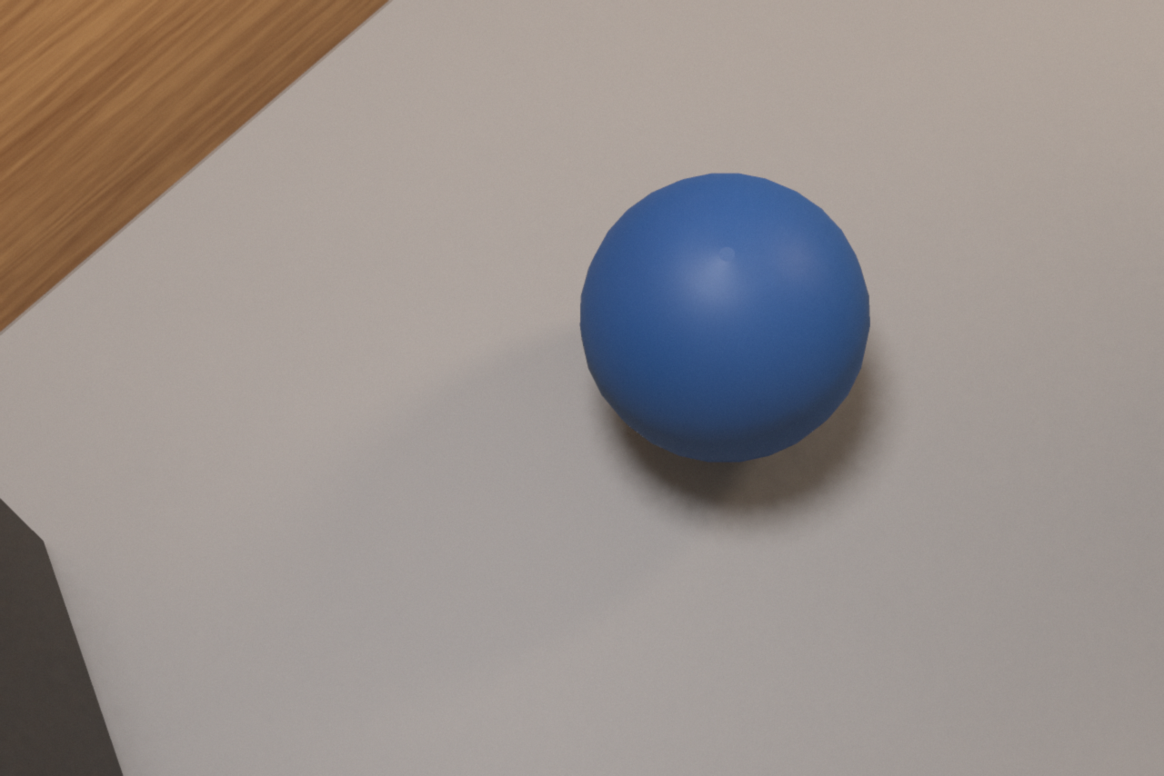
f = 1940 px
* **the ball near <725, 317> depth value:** 0.414 meters
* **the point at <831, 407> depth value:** 0.435 meters
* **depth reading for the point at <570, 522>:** 0.465 meters
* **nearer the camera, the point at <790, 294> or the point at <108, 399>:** the point at <790, 294>
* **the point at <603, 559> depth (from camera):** 0.461 meters
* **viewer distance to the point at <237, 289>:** 0.493 meters
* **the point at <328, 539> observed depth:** 0.467 meters
